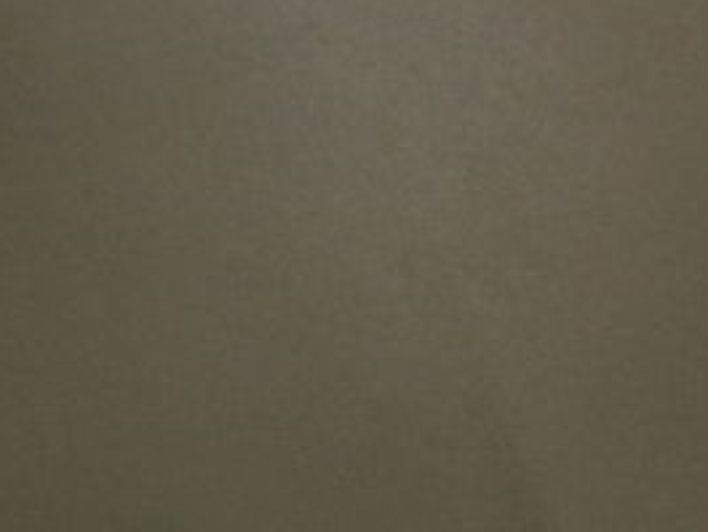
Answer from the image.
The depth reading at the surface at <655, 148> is 32 cm.
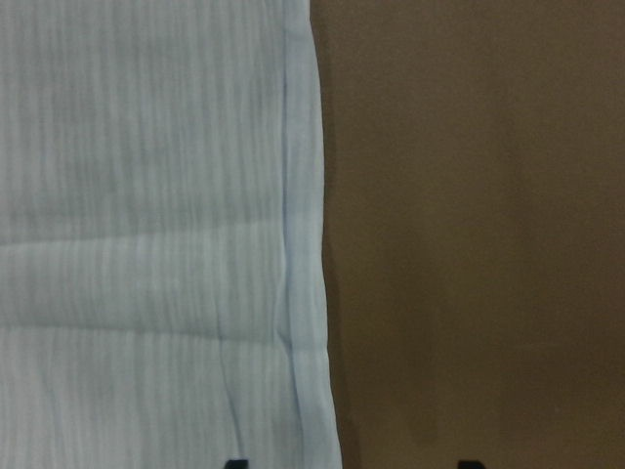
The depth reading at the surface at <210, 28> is 16 cm.
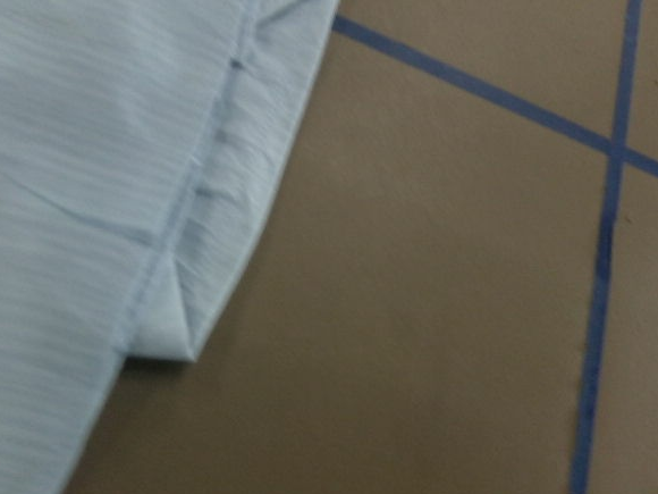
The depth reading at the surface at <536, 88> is 29 cm.
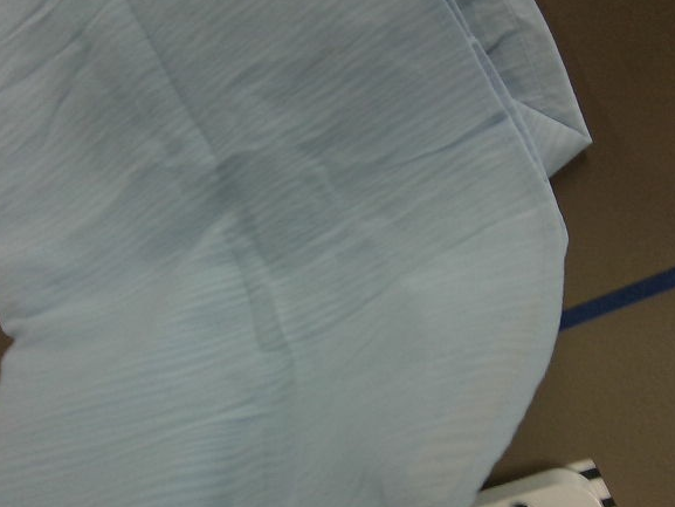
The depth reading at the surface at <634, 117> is 26 cm.
